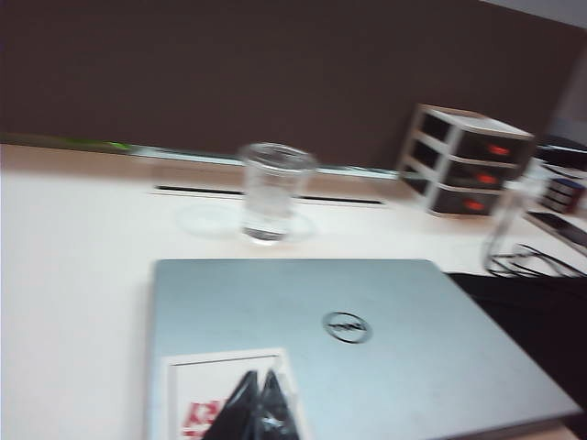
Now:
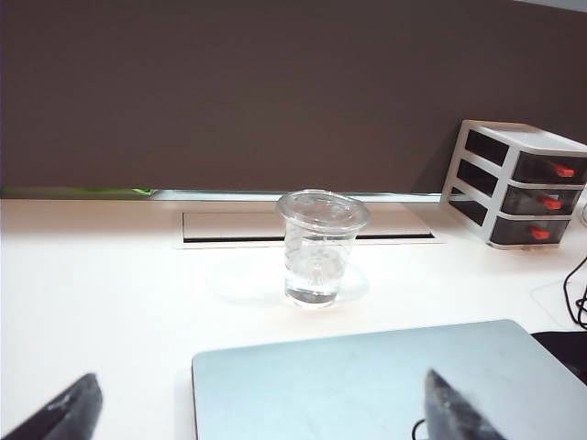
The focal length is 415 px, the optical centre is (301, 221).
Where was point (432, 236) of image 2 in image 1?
[381, 202]
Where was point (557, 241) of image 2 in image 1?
[488, 213]
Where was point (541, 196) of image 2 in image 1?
[478, 172]
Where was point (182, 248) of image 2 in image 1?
[155, 193]
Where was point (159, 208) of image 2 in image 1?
[137, 162]
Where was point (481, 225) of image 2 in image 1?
[424, 195]
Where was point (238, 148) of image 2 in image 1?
[212, 113]
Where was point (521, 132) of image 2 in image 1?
[469, 117]
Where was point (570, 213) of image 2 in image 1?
[501, 188]
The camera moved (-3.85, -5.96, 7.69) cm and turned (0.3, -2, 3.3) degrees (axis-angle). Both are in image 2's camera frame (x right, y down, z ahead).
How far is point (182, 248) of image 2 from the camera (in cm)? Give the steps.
Match in image 1: (155, 193)
Lens distortion: small
Without the rotation = (155, 193) rotated by (-0.3, 2, -3.3) degrees = (170, 203)
Parallax in y = 203 - 248 = -45 px
Pixels from centre = 203 - 221 = -18 px
Depth = (focal length × move down - pixels from centre × move ahead) / parallax = (415 × (-5.96) - (-18) × 7.69) / (-45) = (-2473.4 - (-138.42)) / (-45) = -2334.98 / (-45) = 51.9 cm
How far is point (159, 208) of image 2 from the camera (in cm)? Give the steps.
Match in image 1: (137, 162)
Lens distortion: small
Without the rotation = (137, 162) rotated by (-0.3, 2, -3.3) degrees = (151, 174)
Parallax in y = 174 - 208 = -34 px
Pixels from centre = 174 - 221 = -47 px
Depth = (focal length × move down - pixels from centre × move ahead) / parallax = (415 × (-5.96) - (-47) × 7.69) / (-34) = (-2473.4 - (-361.43)) / (-34) = -2111.97 / (-34) = 62.1 cm
